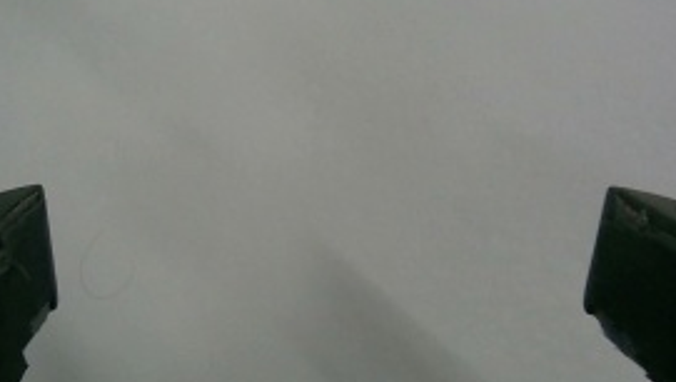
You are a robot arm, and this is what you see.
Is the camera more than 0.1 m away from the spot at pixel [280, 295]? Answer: yes
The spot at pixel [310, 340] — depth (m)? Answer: The camera is separated from the spot at pixel [310, 340] by 0.153 m.
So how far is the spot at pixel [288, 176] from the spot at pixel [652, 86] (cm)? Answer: Going straight from the spot at pixel [288, 176] to the spot at pixel [652, 86] covers 12.4 cm.
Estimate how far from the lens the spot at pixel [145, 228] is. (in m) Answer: The camera is separated from the spot at pixel [145, 228] by 0.161 m.
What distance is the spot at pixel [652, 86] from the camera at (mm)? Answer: The distance from the camera to the spot at pixel [652, 86] is 192 mm.
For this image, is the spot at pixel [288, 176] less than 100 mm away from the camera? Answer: no
